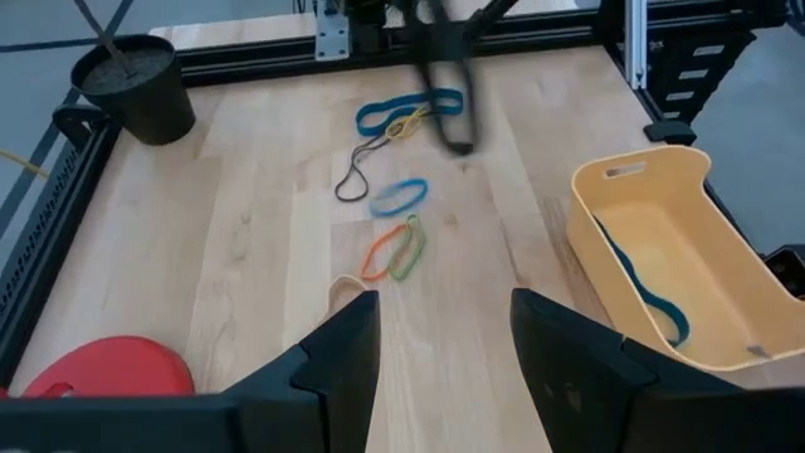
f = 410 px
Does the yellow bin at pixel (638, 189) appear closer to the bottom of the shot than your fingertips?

No.

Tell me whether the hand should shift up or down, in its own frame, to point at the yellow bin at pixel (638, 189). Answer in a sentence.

In the gripper frame, pointing straight at the yellow bin at pixel (638, 189) requires the gripper to move down.

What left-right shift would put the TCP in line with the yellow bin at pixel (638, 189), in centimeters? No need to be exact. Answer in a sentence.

Centering the tool tip on the yellow bin at pixel (638, 189) calls for a sideways translation of 23 cm right.

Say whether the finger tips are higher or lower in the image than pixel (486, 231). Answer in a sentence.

The finger tips are lower in the image.

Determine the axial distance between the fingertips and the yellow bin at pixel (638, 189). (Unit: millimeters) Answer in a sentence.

Projected onto the approach axis, the distance from the fingertips to the yellow bin at pixel (638, 189) comes to 322 mm.

